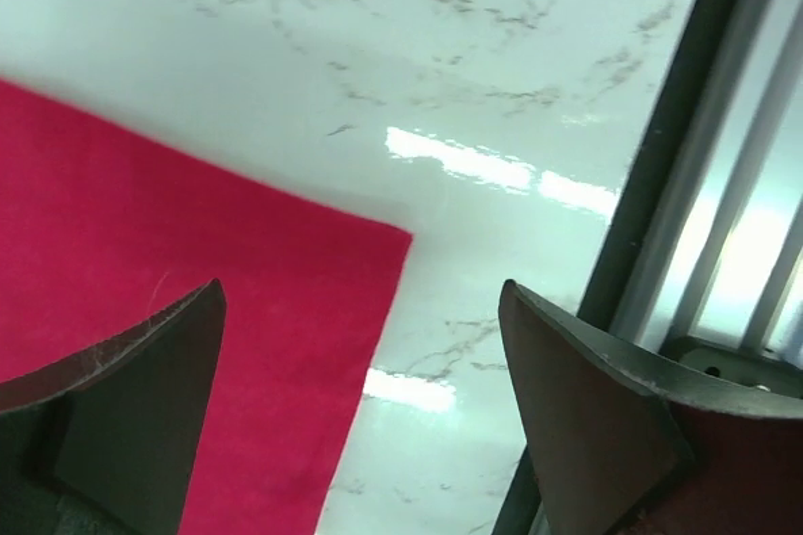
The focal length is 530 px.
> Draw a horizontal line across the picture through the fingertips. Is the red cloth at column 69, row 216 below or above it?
above
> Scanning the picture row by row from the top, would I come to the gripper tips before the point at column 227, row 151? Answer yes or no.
no
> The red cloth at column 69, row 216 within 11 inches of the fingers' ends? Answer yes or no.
yes
